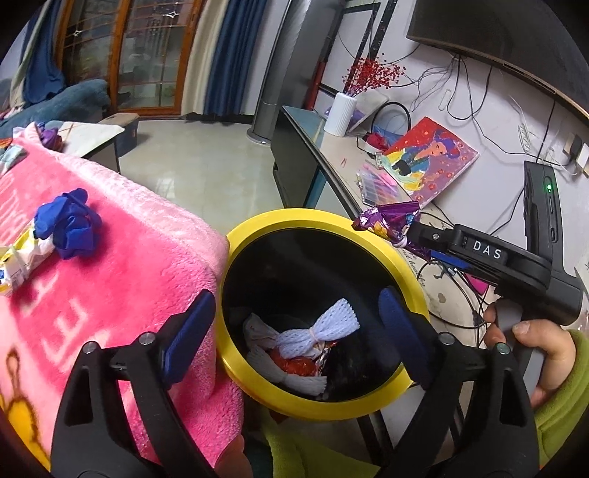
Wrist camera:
I'm trying to figure out if the yellow-rimmed trash bin at (254, 235) or the purple foil wrapper at (387, 219) is closer to the camera. Which?
Options: the yellow-rimmed trash bin | the purple foil wrapper
-> the purple foil wrapper
If you measured straight from the red wrapper at (295, 366) to the purple foil wrapper at (387, 219) with a ruler, what would you get?
Options: 7.2 inches | 12.3 inches | 35.3 inches | 20.8 inches
-> 12.3 inches
What depth does the camera see the spot at (230, 347) at?
Options: 3.2 inches | 4.6 inches | 6.7 inches | 9.7 inches
-> 6.7 inches
Who is nearer to the camera, the pink blanket at (122, 265) or the spot at (309, 189)?
Options: the spot at (309, 189) | the pink blanket at (122, 265)
-> the pink blanket at (122, 265)
Need depth of the red wrapper at (295, 366) from the camera.
Options: 24.2 inches | 14.1 inches
-> 14.1 inches
Give the depth of the spot at (206, 112) relative to the camera.
Options: 134.2 inches | 65.5 inches | 32.0 inches
-> 65.5 inches
Say which is more distant from the camera: the spot at (303, 368) or the spot at (305, 49).
Options: the spot at (305, 49) | the spot at (303, 368)
-> the spot at (305, 49)
